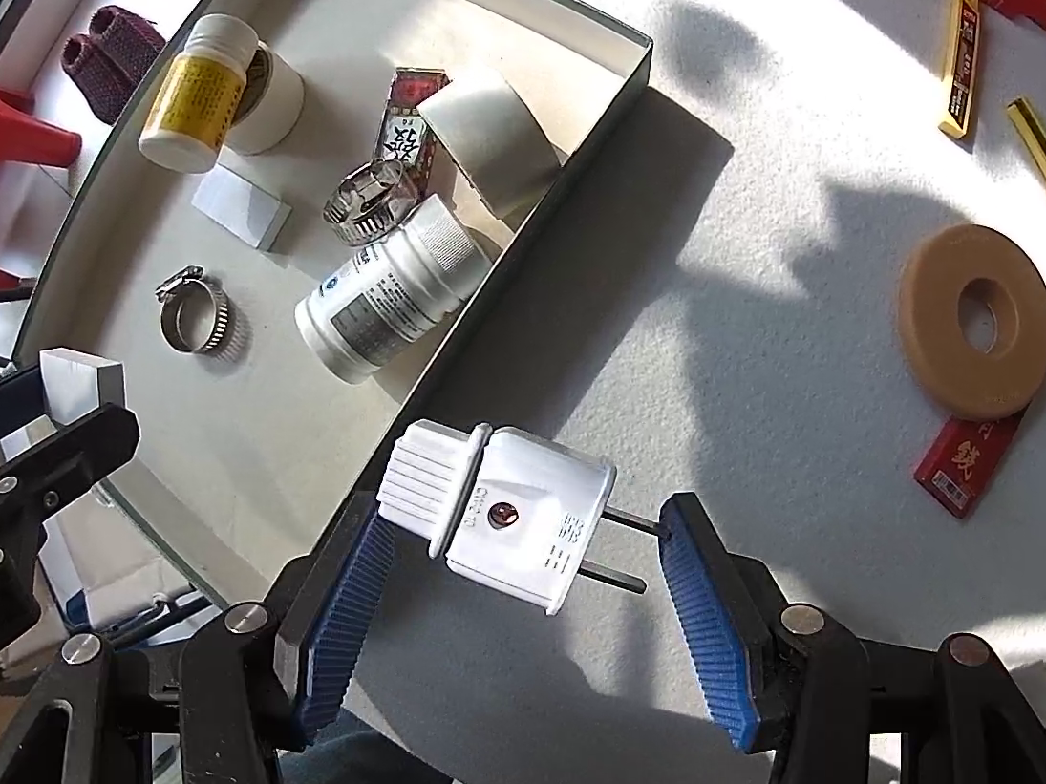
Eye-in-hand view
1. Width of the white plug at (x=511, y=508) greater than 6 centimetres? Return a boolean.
false
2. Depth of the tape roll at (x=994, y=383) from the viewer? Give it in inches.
7.2 inches
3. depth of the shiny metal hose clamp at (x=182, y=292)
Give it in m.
0.239 metres
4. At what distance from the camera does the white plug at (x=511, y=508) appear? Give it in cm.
10.5 centimetres
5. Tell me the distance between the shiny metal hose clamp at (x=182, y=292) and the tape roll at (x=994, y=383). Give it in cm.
35.6 centimetres
